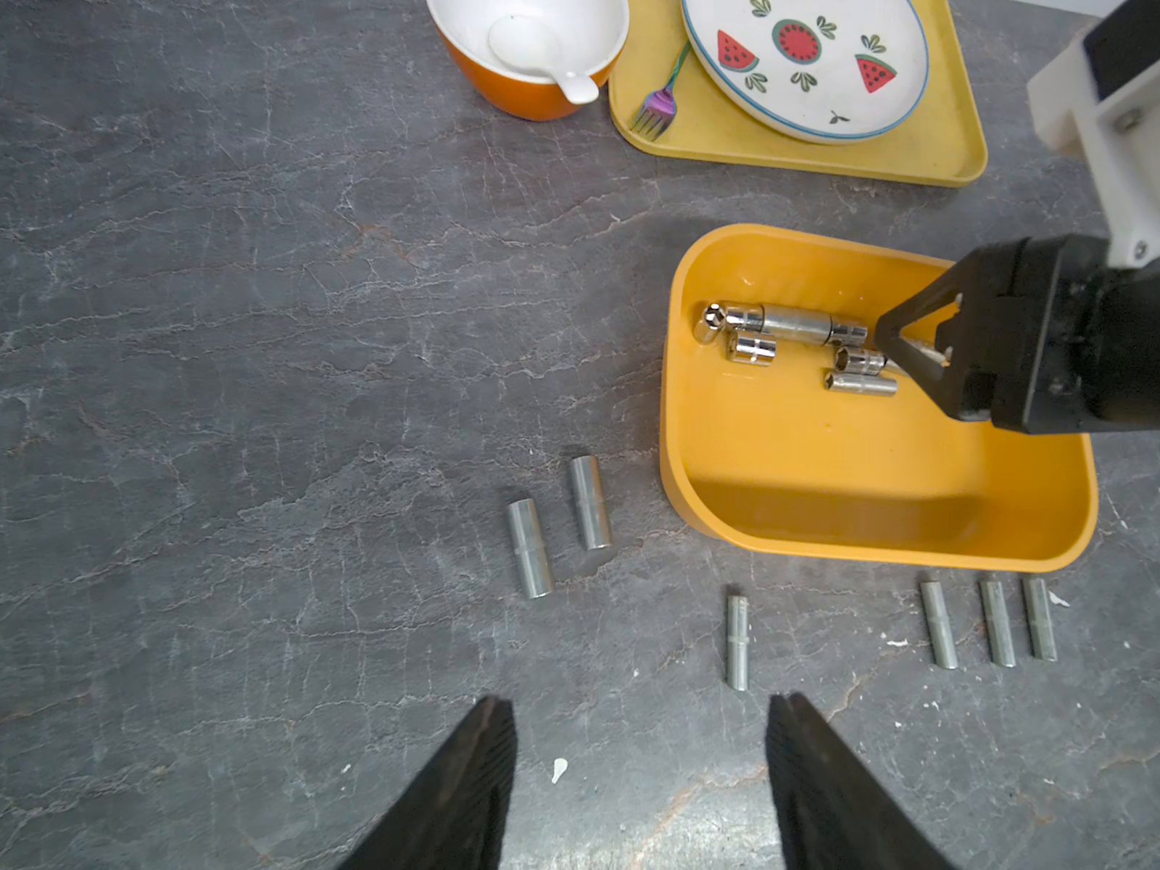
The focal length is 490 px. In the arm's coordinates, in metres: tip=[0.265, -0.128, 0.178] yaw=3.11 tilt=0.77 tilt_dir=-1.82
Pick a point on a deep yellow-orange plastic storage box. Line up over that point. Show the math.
Deep yellow-orange plastic storage box: at (800, 469)
Going straight down, the gripper lands at: (571, 636)
Gap right in the image ≈ 0.138 m
Gap up in the image ≈ 0.090 m
Image right, in the arm's axes = (cos(yaw), sin(yaw)) = (cos(3.11), sin(3.11)) = (-1.000, 0.032)
Image up, in the arm's axes = (-sin(yaw), cos(yaw)) = (-0.032, -1.000)
Move = gap right × image right + gap up × image up = 0.138 × (-1.000, 0.032) + 0.090 × (-0.032, -1.000) = (-0.141, -0.086) m
Goal = tip + move = (0.265, -0.128) + (-0.141, -0.086) = (0.124, -0.214) m
Length of the move = √((-0.141)² + (-0.086)²) = 0.165 m
Lined up to begin with (within 0.02 m)? 0.165 ≥ 0.02, so no
